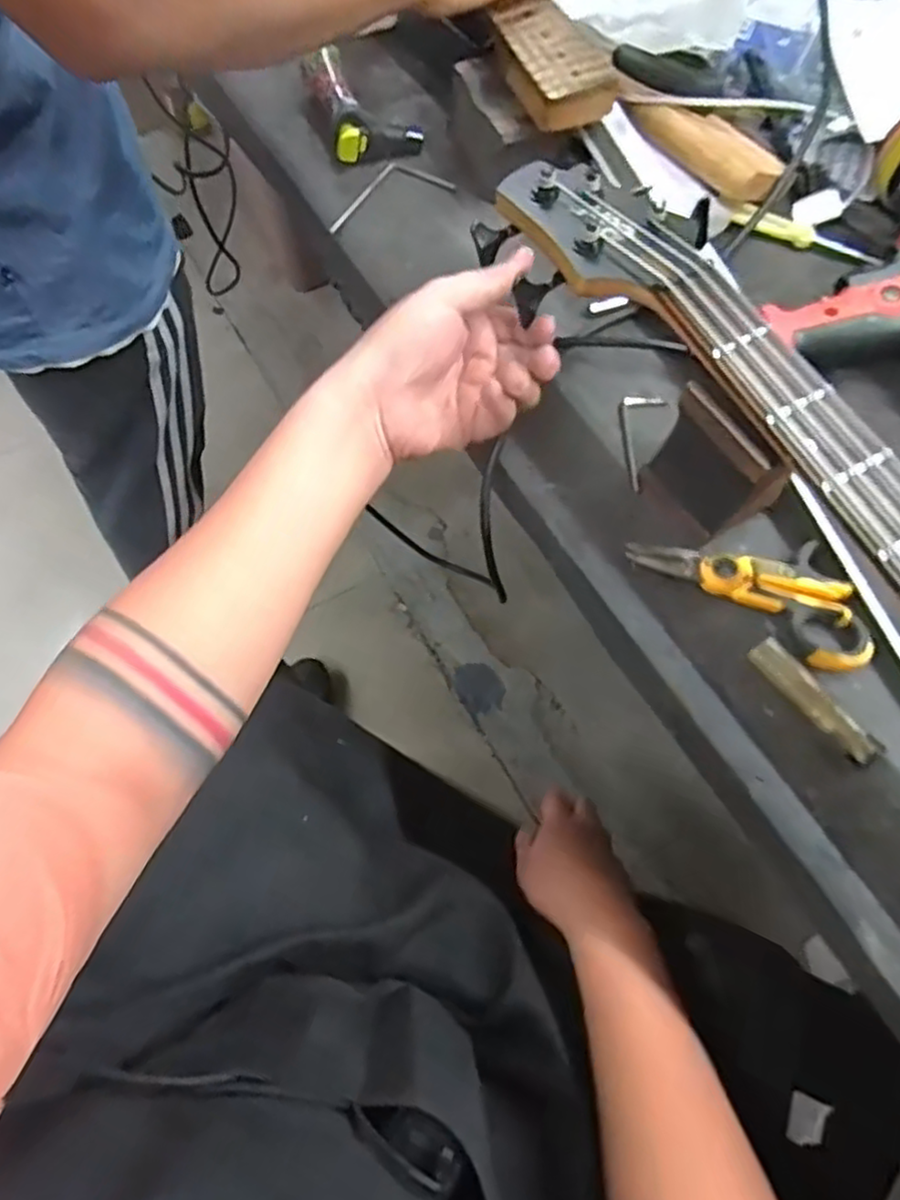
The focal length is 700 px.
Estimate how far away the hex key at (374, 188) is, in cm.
58.3
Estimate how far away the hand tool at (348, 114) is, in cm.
60.0
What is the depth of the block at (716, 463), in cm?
41.0
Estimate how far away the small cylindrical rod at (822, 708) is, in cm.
38.8
